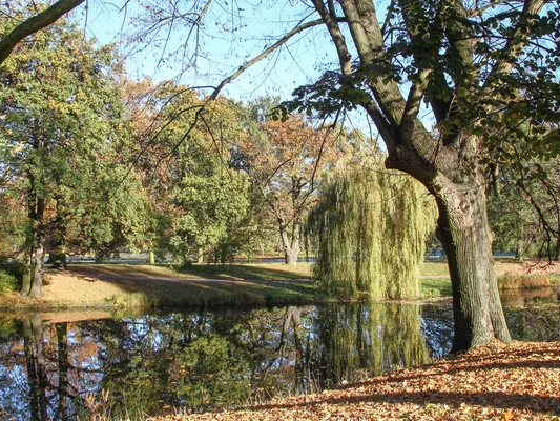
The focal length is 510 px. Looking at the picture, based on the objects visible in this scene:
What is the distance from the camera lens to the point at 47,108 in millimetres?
17257

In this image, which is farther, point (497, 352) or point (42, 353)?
point (42, 353)

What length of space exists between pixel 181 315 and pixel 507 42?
14932mm

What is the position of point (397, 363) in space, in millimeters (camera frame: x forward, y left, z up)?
(10604, -2419, -3144)

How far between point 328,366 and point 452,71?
765 centimetres

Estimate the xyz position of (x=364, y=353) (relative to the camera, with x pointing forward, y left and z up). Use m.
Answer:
(11.99, -1.95, -3.31)

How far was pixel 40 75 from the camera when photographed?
57.4ft

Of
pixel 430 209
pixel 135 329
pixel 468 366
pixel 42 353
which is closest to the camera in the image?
pixel 468 366

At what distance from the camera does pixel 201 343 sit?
1340 cm

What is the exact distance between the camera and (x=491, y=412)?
161 inches

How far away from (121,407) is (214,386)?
179 cm

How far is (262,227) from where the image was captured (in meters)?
30.9

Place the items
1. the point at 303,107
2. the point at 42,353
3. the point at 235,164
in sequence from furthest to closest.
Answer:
the point at 235,164 > the point at 42,353 > the point at 303,107

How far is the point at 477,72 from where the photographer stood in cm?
553

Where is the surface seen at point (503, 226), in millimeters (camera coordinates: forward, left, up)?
(31004, -13436, -979)

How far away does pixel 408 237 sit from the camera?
61.9ft

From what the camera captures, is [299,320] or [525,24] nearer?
[525,24]

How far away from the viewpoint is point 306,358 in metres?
11.6

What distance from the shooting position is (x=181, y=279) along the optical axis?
25.5 m

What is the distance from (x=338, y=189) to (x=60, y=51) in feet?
35.8

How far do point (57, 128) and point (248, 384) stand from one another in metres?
12.5

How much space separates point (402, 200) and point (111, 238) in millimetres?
10651

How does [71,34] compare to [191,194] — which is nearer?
[71,34]
